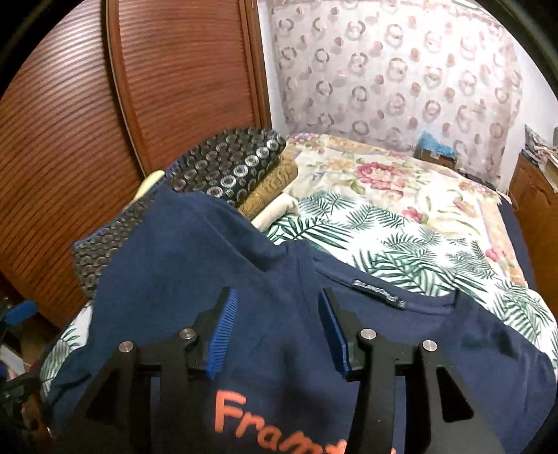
Taking the spot at pixel (399,349) as the closer one, how much farther is the spot at pixel (414,294)? Roughly is fine. Reply in plain English.
=> The spot at pixel (414,294) is farther from the camera than the spot at pixel (399,349) by 11 centimetres.
Taking the spot at pixel (233,222) as the closer one, how much farther is the spot at pixel (375,75)? Roughly is fine. Reply in plain English.
=> The spot at pixel (375,75) is farther from the camera than the spot at pixel (233,222) by 102 centimetres.
Taking the spot at pixel (394,171) as the closer one, how much farther is the spot at pixel (402,117)? Roughly is fine. Reply in plain English.
=> The spot at pixel (402,117) is farther from the camera than the spot at pixel (394,171) by 42 centimetres.
